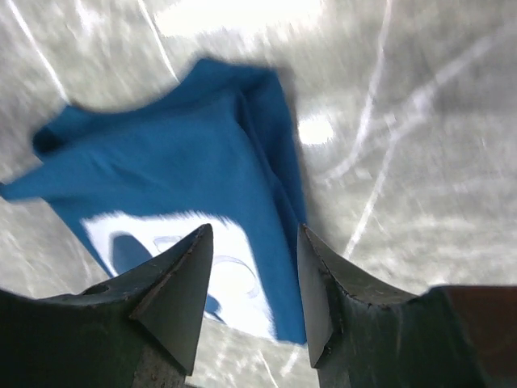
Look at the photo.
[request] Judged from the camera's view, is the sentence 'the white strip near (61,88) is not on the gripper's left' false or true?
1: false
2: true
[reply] 1
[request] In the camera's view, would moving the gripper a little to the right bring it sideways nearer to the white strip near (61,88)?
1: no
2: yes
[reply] 1
